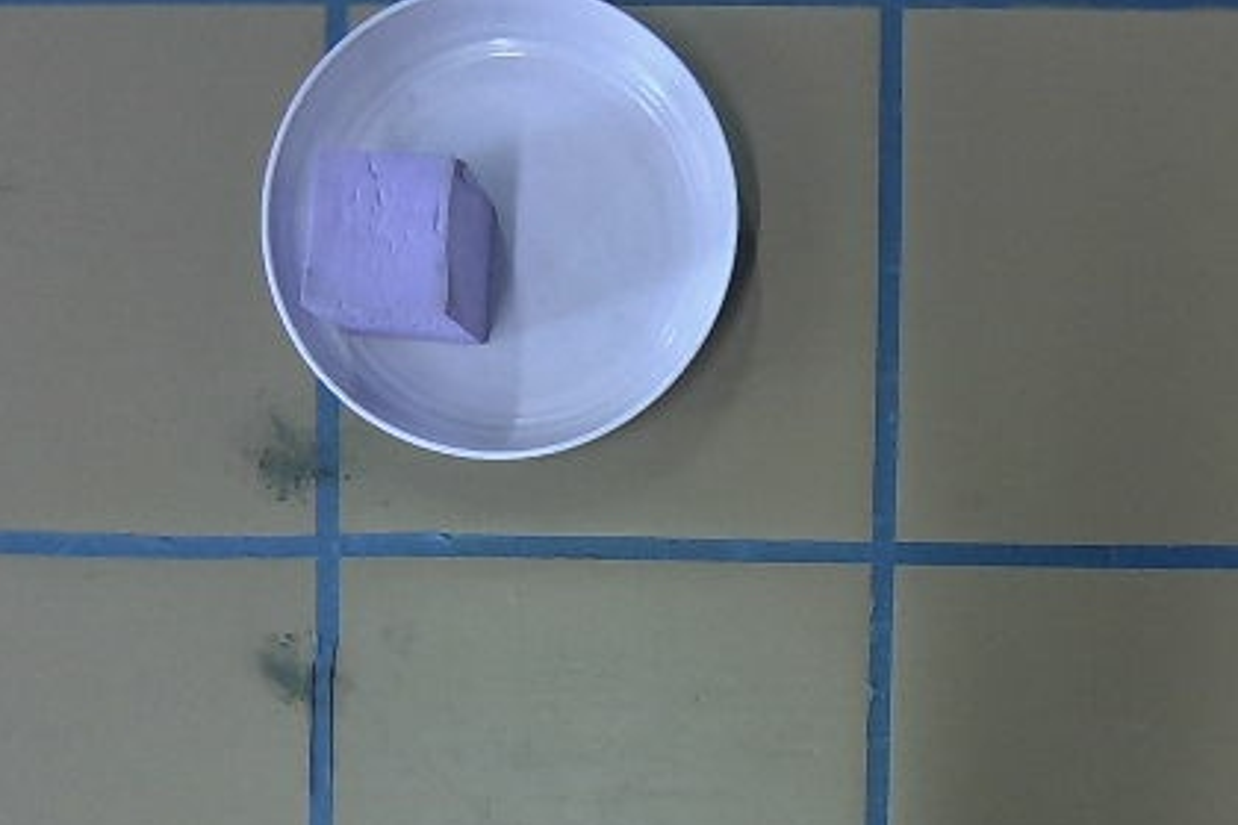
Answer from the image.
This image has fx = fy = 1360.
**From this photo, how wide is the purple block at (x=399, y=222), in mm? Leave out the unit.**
70

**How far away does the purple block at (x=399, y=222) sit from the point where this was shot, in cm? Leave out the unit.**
52.7

